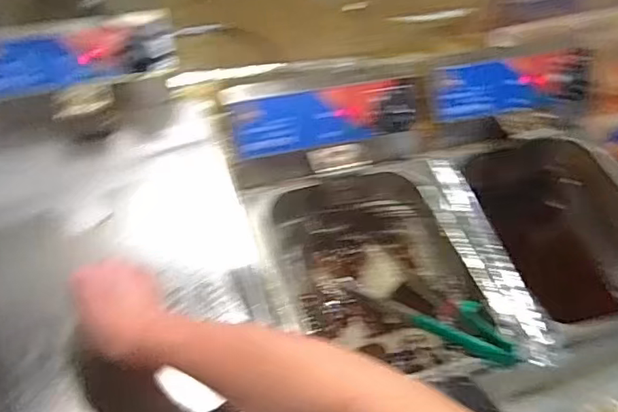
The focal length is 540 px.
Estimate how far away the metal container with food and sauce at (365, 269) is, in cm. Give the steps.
Opposite edges: (245, 192), (516, 362)
Physical size ~ 44.5 cm
Size in the image = sqrt((516 - 245)**2 + (362 - 192)**2) = 320 px
Distance from the camera = focal length * physical size / size in the image = 540 * 44.5 / 320 = 75.1 cm
